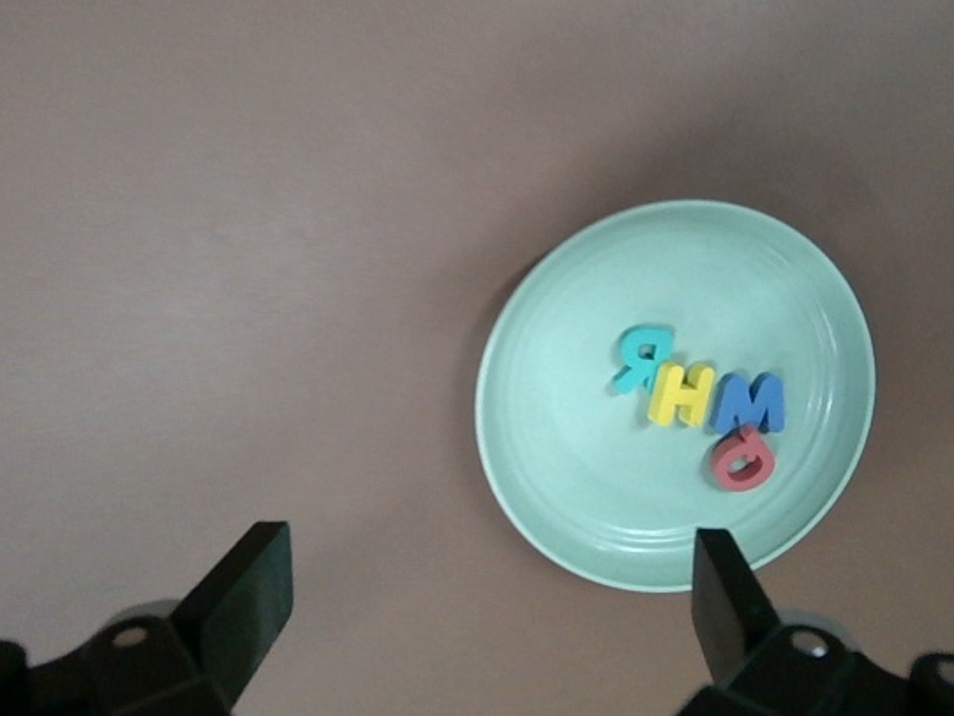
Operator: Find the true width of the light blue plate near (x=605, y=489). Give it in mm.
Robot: 199 millimetres
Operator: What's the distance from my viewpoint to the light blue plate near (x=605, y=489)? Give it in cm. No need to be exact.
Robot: 36 centimetres
